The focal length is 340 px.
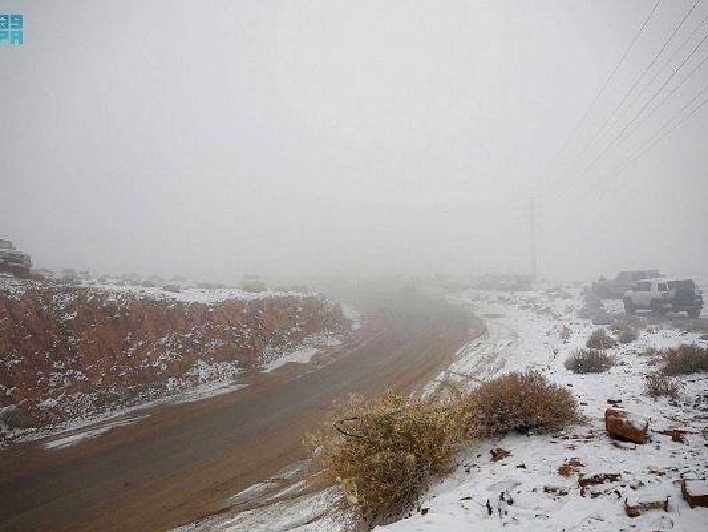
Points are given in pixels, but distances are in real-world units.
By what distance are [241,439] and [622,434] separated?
841 centimetres

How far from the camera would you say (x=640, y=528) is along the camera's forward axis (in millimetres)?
3110

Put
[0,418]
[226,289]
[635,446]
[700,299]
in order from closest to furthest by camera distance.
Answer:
1. [635,446]
2. [0,418]
3. [700,299]
4. [226,289]

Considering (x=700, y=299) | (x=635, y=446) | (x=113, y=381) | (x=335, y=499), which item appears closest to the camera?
(x=635, y=446)

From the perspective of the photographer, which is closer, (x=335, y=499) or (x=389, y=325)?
(x=335, y=499)

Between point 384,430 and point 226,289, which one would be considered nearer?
point 384,430

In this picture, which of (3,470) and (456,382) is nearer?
(3,470)

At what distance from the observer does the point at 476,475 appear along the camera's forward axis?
466 centimetres

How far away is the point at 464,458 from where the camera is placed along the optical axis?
17.0 feet

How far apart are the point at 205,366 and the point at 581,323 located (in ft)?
64.1

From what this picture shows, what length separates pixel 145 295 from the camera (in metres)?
15.3

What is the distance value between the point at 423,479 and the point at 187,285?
2592cm

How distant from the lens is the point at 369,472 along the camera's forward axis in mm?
4480

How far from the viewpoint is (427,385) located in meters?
11.9

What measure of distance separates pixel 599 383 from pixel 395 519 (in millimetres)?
6471

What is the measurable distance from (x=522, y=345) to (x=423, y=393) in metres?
8.14

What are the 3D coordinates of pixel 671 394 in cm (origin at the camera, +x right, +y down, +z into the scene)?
(603, 245, 640)

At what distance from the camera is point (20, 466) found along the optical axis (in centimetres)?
838

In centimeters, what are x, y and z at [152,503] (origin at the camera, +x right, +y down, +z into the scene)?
(-395, 466, 670)

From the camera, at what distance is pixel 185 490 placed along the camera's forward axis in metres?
7.05

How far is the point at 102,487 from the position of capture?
24.3 feet

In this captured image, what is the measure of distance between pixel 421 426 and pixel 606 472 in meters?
2.21

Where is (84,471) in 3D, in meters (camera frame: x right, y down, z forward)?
(-6.33, 4.84, 8.06)
